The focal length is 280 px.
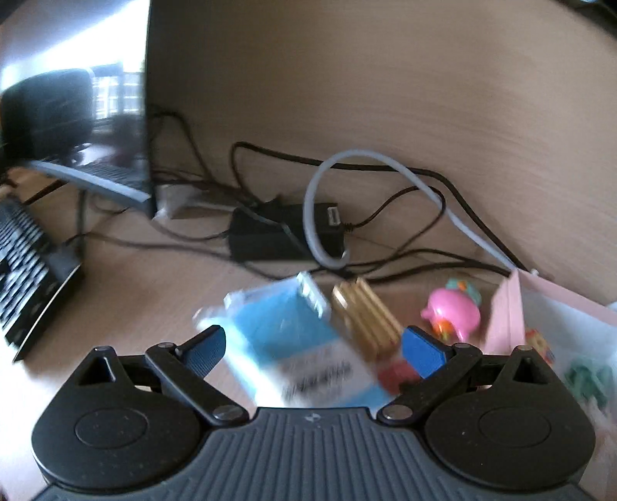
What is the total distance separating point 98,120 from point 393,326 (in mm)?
292

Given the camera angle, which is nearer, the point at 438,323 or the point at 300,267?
the point at 438,323

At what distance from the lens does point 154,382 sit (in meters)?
0.074

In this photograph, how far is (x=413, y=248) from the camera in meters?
0.294

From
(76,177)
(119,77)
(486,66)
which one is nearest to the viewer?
(119,77)

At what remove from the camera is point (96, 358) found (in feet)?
0.212

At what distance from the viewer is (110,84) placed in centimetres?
14.4

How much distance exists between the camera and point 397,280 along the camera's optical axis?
0.275 metres

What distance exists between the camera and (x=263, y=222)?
0.910ft

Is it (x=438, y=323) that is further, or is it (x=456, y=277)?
(x=456, y=277)

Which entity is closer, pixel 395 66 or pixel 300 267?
pixel 395 66

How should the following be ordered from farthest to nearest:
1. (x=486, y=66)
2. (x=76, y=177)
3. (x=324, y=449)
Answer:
(x=76, y=177), (x=486, y=66), (x=324, y=449)

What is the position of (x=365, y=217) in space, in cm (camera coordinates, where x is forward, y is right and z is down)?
(29.5, 5.5, -4.6)

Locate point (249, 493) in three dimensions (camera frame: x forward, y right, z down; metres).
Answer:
(0.034, -0.010, 0.037)

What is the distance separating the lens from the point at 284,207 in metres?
0.292

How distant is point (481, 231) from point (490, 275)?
5.8 centimetres

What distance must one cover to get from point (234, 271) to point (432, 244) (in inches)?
7.92

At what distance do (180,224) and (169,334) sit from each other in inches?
6.23

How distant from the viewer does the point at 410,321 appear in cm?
23.8

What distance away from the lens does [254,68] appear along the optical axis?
0.782 feet

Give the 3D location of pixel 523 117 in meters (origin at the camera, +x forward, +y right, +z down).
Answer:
(0.168, 0.172, -0.118)

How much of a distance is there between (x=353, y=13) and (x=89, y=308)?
1.202 ft

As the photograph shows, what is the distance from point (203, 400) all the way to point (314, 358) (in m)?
0.106
